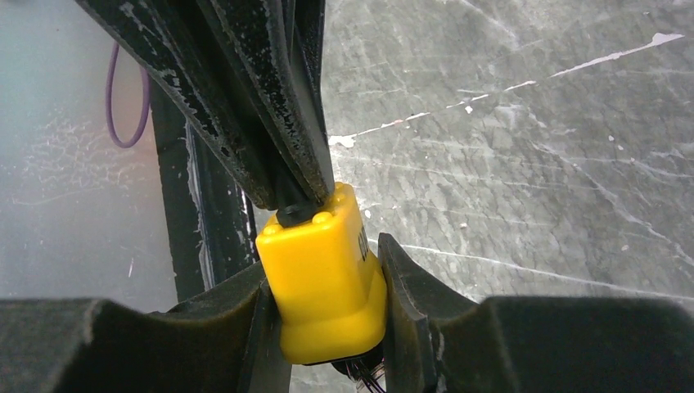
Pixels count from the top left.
How much distance separates the camera from pixel (109, 84) in centimeters? Digits only.
49.4
closer to camera: pixel (443, 61) or pixel (325, 173)?
pixel (325, 173)
depth from camera for pixel (515, 196)
I need it in centimeters. Digits only.
32.5
Estimate depth: pixel (412, 110). I need it in centimeters. Digits only.
36.1
how far away is pixel (179, 260) from the camera in this shot
I need it in centimeters. Digits only.
43.6
How far do you reckon pixel (109, 84) is from pixel (179, 260) in centimeters? Digits only.
27.5
How far is it from pixel (325, 173) over to pixel (443, 61) in centimeters? Digits only.
31.2
